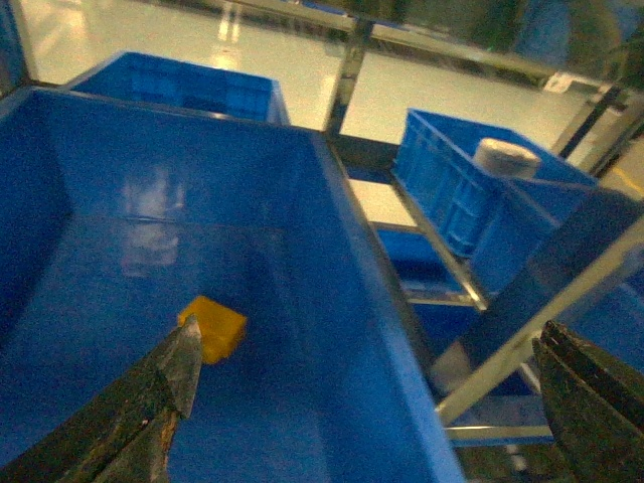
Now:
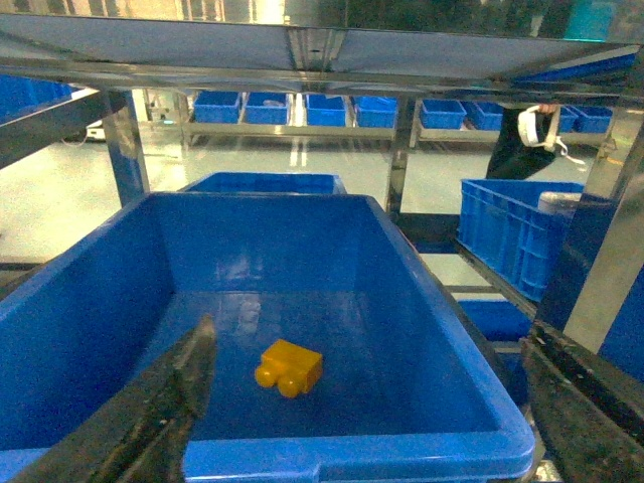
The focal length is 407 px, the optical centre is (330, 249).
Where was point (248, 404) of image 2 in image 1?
hidden
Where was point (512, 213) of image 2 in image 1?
[454, 163]
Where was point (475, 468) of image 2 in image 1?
out of view
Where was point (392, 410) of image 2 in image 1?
[315, 381]
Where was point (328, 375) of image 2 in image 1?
[250, 335]
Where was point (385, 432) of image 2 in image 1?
[305, 402]
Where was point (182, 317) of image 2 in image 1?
[82, 249]
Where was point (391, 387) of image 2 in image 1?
[316, 359]
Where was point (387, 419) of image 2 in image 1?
[308, 388]
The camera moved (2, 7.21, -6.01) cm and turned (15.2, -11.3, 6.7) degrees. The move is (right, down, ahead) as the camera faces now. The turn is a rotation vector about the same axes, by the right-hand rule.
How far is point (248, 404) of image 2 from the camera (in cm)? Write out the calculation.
In image 1: hidden, so can't triangulate
Depth ≈ 45.5 cm
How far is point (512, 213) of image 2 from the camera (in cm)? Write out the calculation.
In image 1: (454, 163)
Lens distortion: small
With the camera's turn undone = (454, 163) rotated by (-15.2, 11.3, -6.7) degrees = (539, 250)
Disparity in y = 250 − 213 = 37 px
Pixels from centre = 250 − 249 = 1 px
Depth = (focal length × move down − pixels from centre × move ahead) ÷ disparity = (407 × 7.21 − 1 × (-6.01)) ÷ 37 = (2934.47 − (-6.01)) ÷ 37 = 2940.48 ÷ 37 = 79.5 cm
